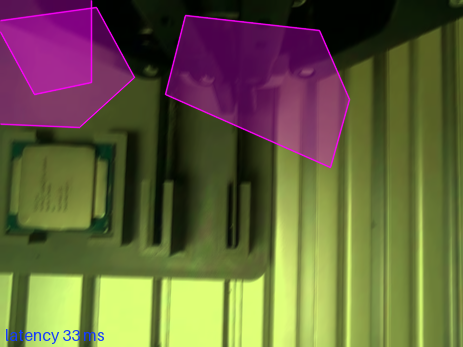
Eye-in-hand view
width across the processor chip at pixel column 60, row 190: 5.1 cm.
